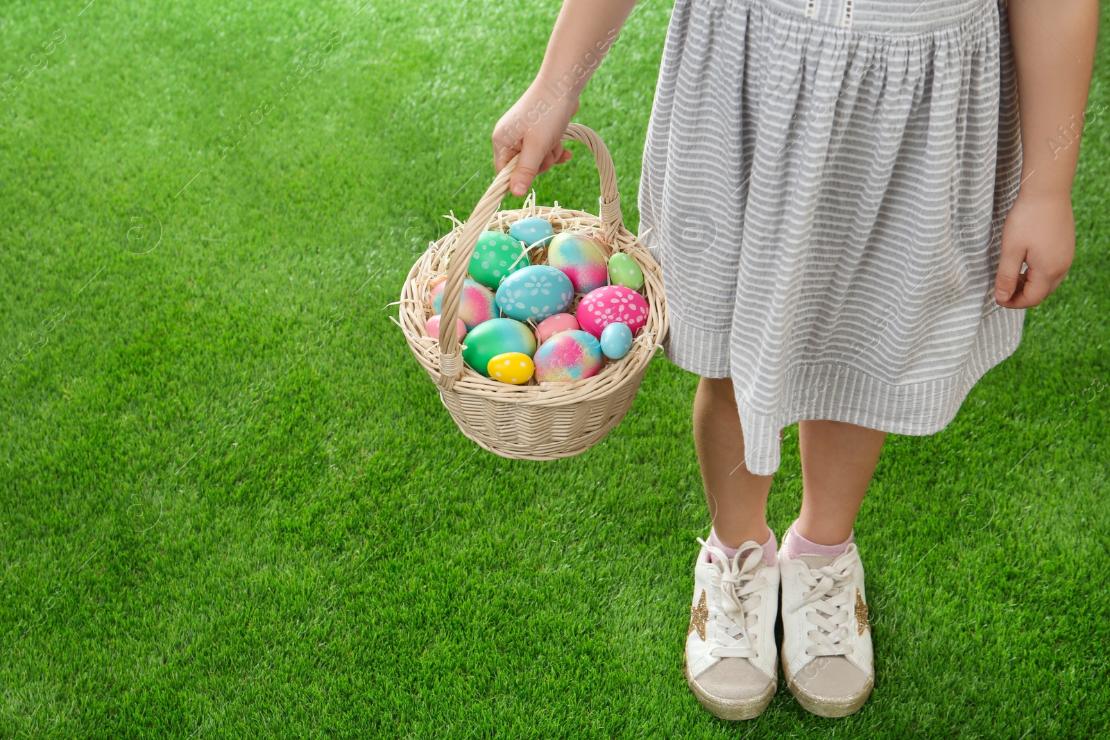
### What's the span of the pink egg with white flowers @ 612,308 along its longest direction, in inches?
2.2 in

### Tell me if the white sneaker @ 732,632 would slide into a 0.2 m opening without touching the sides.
Yep

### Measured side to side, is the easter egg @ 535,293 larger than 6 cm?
Nope

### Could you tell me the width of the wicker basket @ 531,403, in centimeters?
20.2 cm

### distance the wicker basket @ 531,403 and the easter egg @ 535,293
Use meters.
0.141 m

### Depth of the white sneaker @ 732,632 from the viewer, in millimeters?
1118 mm

